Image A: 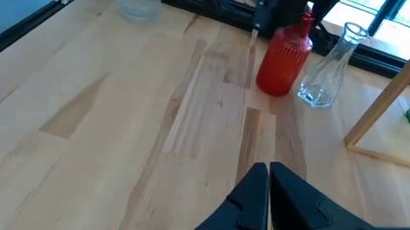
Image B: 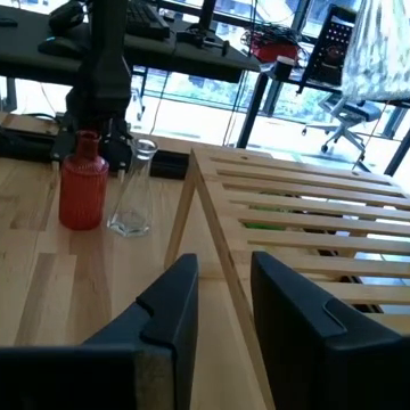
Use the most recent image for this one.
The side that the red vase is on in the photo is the left.
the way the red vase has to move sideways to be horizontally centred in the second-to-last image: left.
